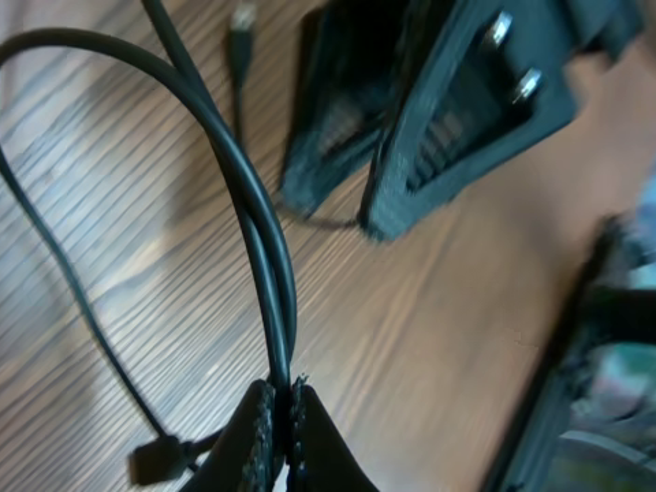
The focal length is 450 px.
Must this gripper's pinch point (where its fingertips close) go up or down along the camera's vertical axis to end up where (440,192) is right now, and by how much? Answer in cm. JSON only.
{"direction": "up", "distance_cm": 5.0}

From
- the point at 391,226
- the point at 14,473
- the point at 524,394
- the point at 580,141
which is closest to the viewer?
the point at 391,226

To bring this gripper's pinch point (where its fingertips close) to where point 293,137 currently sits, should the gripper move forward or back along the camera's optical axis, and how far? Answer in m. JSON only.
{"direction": "forward", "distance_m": 0.080}

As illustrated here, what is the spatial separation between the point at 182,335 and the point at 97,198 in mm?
90

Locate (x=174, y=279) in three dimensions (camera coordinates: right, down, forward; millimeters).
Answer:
(-90, 19, 252)

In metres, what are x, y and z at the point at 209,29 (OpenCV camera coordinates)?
(-0.075, -0.136, 0.273)

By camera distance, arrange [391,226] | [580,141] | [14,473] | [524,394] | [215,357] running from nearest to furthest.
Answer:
[391,226], [14,473], [215,357], [524,394], [580,141]

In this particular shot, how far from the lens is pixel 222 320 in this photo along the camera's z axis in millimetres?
269

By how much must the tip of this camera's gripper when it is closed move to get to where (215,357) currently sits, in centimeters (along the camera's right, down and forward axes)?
(-5.9, 3.4, 17.0)

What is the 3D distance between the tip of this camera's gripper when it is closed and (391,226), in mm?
64

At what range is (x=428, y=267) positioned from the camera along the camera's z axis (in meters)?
0.392

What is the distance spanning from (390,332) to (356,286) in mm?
52

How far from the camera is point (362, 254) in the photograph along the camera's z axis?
34.4cm

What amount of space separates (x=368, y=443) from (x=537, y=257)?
29.1 cm

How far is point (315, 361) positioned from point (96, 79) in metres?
0.223

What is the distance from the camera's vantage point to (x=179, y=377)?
251 millimetres

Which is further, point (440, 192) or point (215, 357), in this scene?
point (215, 357)

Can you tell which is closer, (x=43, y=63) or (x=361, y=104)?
(x=361, y=104)

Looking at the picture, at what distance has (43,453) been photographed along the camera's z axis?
0.205 metres

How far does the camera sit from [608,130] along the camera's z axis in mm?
634

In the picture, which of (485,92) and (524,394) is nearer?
(485,92)

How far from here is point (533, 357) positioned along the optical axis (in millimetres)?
490

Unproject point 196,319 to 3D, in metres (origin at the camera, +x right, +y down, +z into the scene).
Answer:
(-0.079, 0.044, 0.258)

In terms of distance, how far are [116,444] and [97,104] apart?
18.4cm

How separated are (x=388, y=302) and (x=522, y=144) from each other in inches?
9.05

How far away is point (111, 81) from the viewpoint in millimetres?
234

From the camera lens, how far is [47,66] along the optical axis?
0.214 meters
